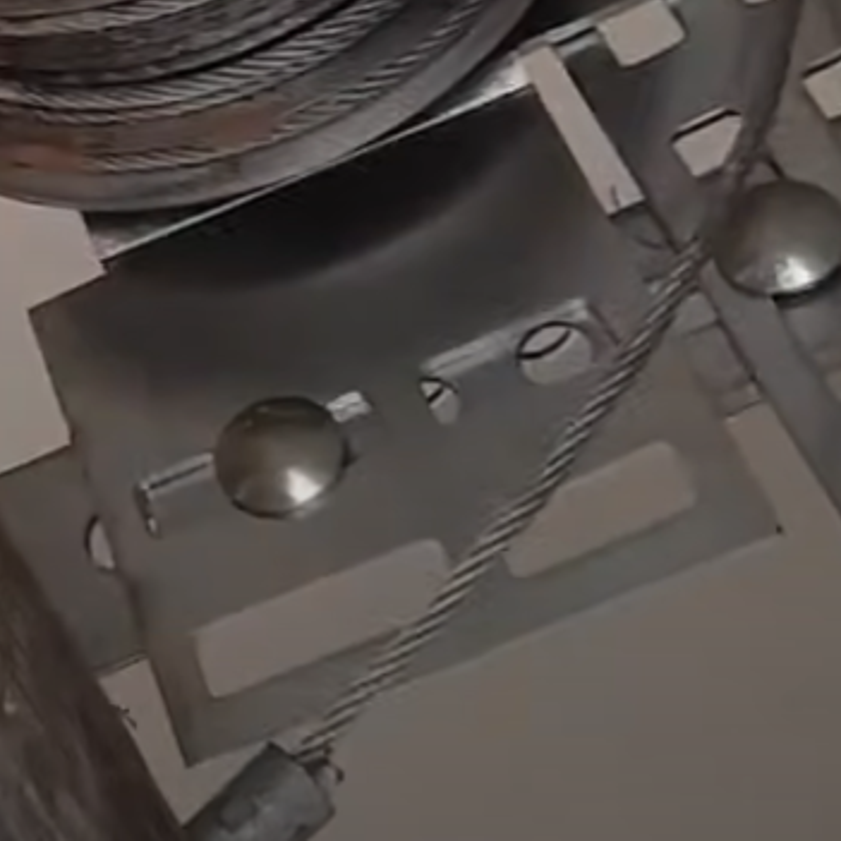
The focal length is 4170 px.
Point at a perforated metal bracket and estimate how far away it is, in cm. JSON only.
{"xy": [413, 398], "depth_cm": 65.6}
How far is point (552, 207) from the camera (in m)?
0.672
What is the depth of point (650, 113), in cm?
67.3
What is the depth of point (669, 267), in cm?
64.7
